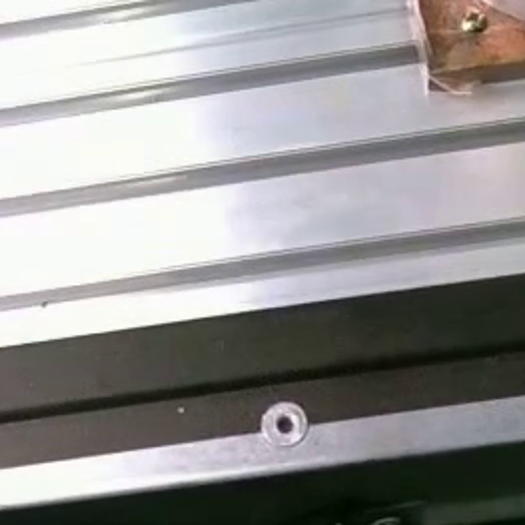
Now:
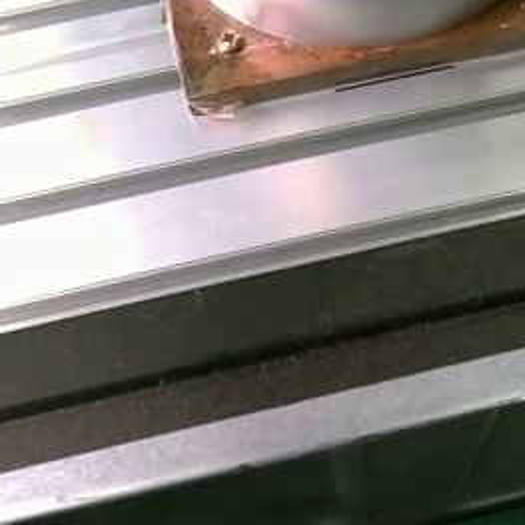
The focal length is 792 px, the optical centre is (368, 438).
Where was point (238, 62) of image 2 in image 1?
[480, 42]
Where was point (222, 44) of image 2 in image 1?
[466, 23]
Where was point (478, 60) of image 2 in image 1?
out of view
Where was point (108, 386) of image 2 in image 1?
out of view
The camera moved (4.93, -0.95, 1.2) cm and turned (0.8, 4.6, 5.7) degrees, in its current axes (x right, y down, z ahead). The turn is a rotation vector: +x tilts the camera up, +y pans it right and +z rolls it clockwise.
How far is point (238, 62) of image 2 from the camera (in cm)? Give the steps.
Match in image 1: (480, 42)
Lens distortion: small
Corrected for the turn = (480, 42) rotated by (-0.8, -4.6, -5.7) degrees = (377, 52)
Parallax in x = 377 - 238 = 139 px
Pixels from centre = 377 - 368 = 9 px
Depth = (focal length * move right - pixels from centre * move ahead) / parallax = (792 * 4.93 - 9 * 1.2) / 139 = (3904.56 - 10.8) / 139 = 3893.76 / 139 = 28.0 cm
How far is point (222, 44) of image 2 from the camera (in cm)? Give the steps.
Match in image 1: (466, 23)
Lens distortion: small
Corrected for the turn = (466, 23) rotated by (-0.8, -4.6, -5.7) degrees = (361, 34)
Parallax in x = 361 - 222 = 139 px
Pixels from centre = 361 - 368 = -7 px
Depth = (focal length * move right - pixels from centre * move ahead) / parallax = (792 * 4.93 - (-7) * 1.2) / 139 = (3904.56 - (-8.4)) / 139 = 3912.96 / 139 = 28.2 cm
